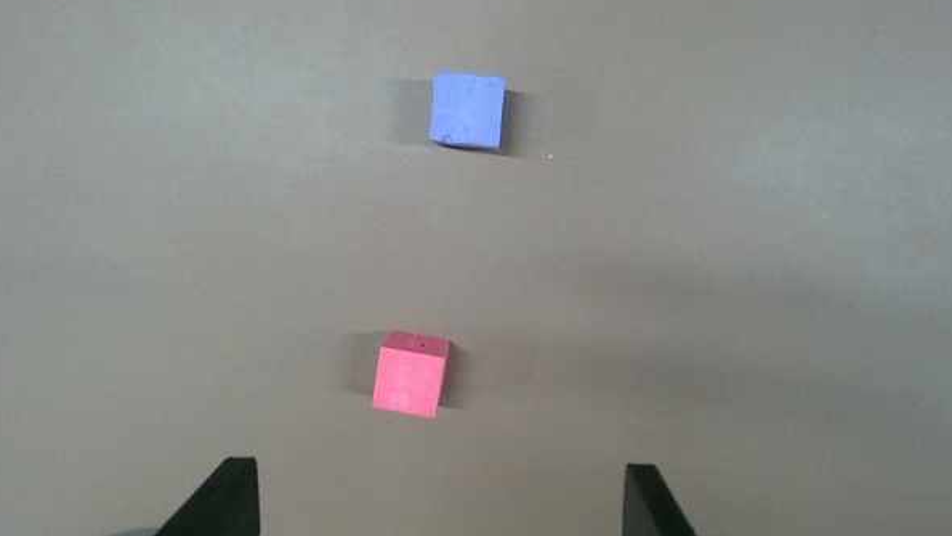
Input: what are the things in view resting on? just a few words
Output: a plain, greyish flat surface
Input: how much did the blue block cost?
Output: can't tell from a photo
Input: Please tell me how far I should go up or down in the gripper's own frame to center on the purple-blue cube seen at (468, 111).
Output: 16.0 centimeters up
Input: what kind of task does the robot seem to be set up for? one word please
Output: grasping
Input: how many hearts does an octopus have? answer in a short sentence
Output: an octopus has three hearts.
